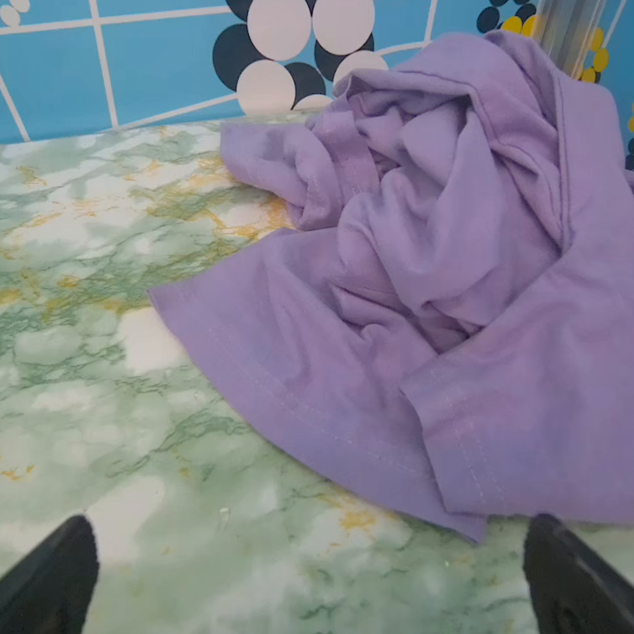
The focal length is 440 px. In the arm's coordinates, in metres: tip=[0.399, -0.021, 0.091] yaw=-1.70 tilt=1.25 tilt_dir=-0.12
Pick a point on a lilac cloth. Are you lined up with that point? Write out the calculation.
Lilac cloth: at (512, 333)
Spot straight below the gripper: (309, 619)
Offset right in the image ≈ 0.087 m
Offset up in the image ≈ 0.086 m
Image right, in the arm's axes = (cos(yaw), sin(yaw)) = (cos(-1.70), sin(-1.70)) = (-0.129, -0.992)
Image up, in the arm's axes = (-sin(yaw), cos(yaw)) = (0.992, -0.129)
Move = offset right * image right + offset up * image up = 0.087 * (-0.129, -0.992) + 0.086 * (0.992, -0.129) = (0.074, -0.097) m
Target = tip + move = (0.399, -0.021) + (0.074, -0.097) = (0.473, -0.118) m
Distance to move = sqrt(0.074^2 + (-0.097)^2) = 0.122 m
Lined up (within 0.02 m)? 0.122 >= 0.02, so no
